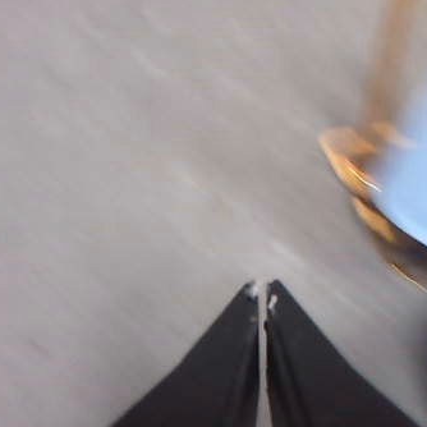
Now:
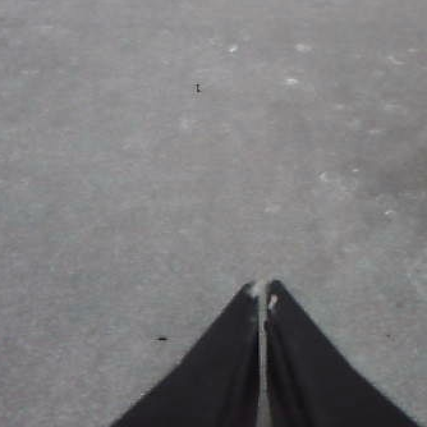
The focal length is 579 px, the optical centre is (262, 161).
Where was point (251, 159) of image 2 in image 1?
[108, 151]
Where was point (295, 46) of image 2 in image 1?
[147, 22]
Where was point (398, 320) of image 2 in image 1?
hidden
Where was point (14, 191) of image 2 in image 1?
out of view
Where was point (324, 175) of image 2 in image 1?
[174, 163]
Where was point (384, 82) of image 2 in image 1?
[231, 59]
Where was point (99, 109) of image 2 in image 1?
out of view
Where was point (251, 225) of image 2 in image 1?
[109, 220]
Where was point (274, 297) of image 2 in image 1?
on the gripper
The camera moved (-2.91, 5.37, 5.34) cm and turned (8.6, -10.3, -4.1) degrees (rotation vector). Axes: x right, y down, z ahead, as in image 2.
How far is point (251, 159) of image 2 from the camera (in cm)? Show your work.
In image 1: (108, 151)
Lens distortion: small
With the camera's turn undone = (108, 151) rotated by (-8.6, 10.3, 4.1) degrees = (213, 230)
Parallax in y = 230 − 159 = 71 px
Pixels from centre = 230 − 161 = 69 px
Depth = (focal length × move down − pixels from centre × move ahead) ÷ parallax = (579 × 5.37 − 69 × 5.34) ÷ 71 = (3109.23 − 368.46) ÷ 71 = 2740.77 ÷ 71 = 38.6 cm
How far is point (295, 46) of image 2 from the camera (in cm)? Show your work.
In image 1: (147, 22)
Lens distortion: small
With the camera's turn undone = (147, 22) rotated by (-8.6, 10.3, 4.1) degrees = (261, 109)
Parallax in y = 109 − 46 = 63 px
Pixels from centre = 109 − 161 = -52 px
Depth = (focal length × move down − pixels from centre × move ahead) ÷ parallax = (579 × 5.37 − (-52) × 5.34) ÷ 63 = (3109.23 − (-277.68)) ÷ 63 = 3386.91 ÷ 63 = 53.8 cm
